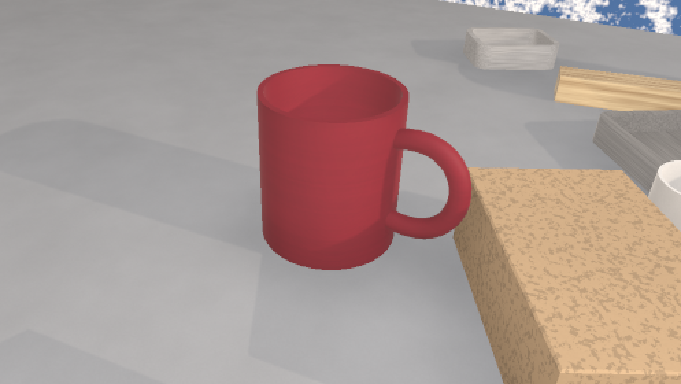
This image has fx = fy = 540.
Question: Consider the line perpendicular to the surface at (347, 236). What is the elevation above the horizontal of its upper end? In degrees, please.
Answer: 0 degrees

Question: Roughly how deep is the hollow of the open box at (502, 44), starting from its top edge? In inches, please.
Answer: 0.7 inches

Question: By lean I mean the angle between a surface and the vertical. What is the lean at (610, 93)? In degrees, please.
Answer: 0 degrees

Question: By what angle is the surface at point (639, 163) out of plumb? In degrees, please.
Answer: 0 degrees

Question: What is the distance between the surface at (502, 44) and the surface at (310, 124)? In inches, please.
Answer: 13.5 inches

